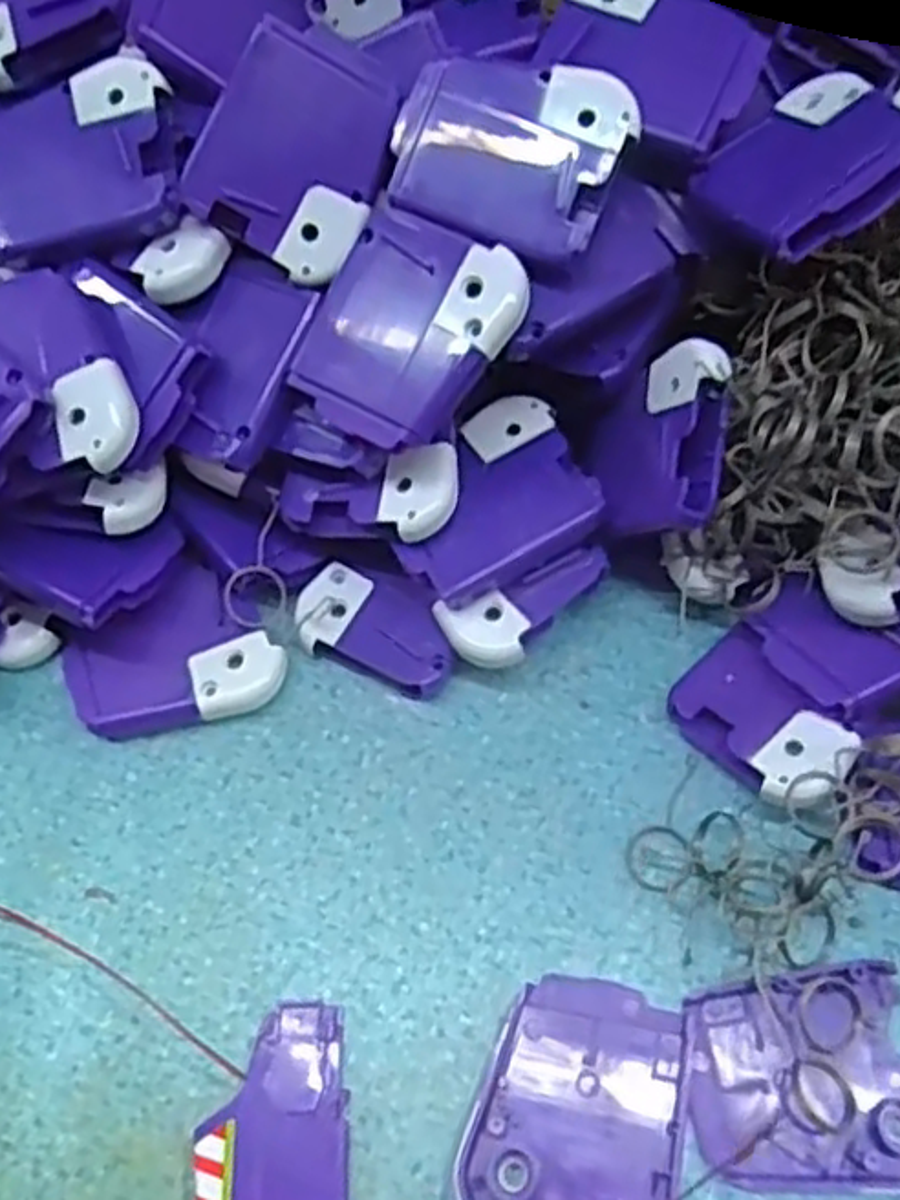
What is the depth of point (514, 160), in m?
0.29
